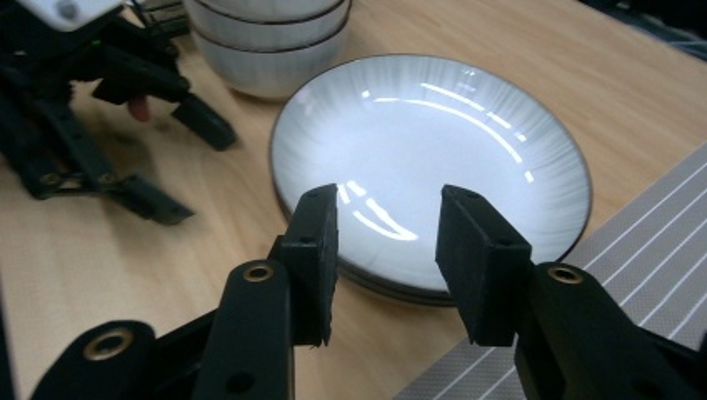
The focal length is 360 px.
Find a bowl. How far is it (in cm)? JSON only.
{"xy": [232, 30], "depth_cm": 21.6}
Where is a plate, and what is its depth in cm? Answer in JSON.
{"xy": [406, 124], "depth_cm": 26.6}
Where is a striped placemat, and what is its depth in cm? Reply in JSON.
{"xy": [641, 254], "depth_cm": 22.7}
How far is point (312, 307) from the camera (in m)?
0.076
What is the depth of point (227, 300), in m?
0.063
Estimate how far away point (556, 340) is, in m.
0.059
